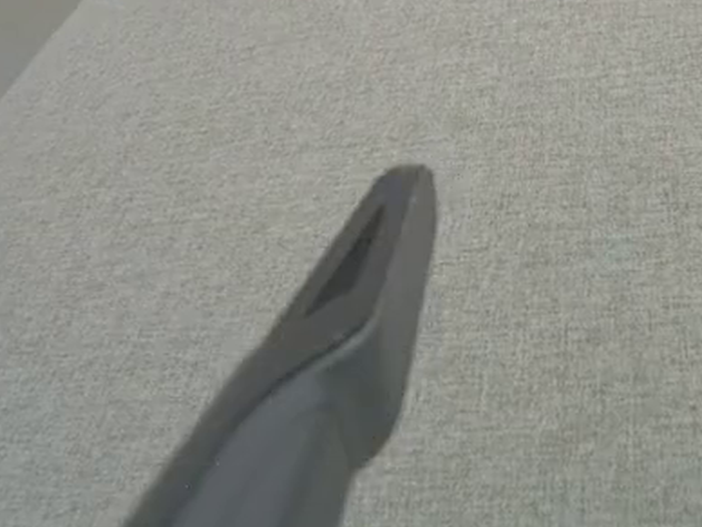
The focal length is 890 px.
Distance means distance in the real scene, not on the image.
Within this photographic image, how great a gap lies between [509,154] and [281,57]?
0.113 metres

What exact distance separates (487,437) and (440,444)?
11 mm

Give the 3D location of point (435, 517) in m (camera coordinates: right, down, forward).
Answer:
(0.019, 0.055, 0.206)

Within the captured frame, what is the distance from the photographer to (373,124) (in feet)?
0.942

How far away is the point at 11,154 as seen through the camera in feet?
1.185

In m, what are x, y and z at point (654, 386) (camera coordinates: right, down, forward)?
(0.069, 0.029, 0.199)

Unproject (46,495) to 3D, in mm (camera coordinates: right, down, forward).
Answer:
(-73, 56, 251)

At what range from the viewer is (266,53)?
13.23 inches

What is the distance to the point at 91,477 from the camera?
249 millimetres

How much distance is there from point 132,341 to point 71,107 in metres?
0.133

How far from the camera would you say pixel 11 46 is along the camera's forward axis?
1.150 metres

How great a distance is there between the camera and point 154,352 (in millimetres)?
265

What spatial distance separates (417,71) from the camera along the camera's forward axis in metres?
0.295

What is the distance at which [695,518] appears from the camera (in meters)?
0.181

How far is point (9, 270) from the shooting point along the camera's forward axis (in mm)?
313
